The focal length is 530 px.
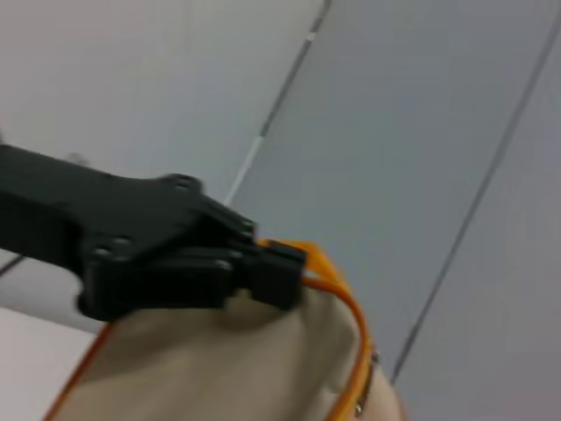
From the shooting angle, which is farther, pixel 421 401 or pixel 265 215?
pixel 265 215

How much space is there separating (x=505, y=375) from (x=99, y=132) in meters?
0.561

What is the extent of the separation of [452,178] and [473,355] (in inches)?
6.86

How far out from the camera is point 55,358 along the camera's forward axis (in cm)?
62.9

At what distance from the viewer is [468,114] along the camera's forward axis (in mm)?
548

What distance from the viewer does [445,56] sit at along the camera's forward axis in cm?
59.5

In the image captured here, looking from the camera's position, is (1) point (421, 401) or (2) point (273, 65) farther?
(2) point (273, 65)

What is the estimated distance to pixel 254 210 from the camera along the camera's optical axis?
74.8 centimetres

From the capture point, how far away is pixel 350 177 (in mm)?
633

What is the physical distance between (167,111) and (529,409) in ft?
1.877

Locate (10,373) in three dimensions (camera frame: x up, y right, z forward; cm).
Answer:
(-16.3, -26.9, 53.8)

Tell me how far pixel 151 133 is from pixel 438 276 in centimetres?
44.8

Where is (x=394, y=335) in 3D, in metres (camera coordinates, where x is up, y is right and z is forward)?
(-0.121, 0.110, 0.518)

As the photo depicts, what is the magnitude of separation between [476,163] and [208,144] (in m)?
0.416

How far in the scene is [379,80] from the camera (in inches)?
25.75

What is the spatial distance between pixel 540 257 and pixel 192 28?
509 mm

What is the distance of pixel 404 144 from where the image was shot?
23.34 inches

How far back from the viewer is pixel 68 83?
2.217ft

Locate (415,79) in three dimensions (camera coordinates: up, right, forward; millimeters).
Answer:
(150, 155, 614)

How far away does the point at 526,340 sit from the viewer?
1.423 ft

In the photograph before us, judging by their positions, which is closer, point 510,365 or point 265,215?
point 510,365
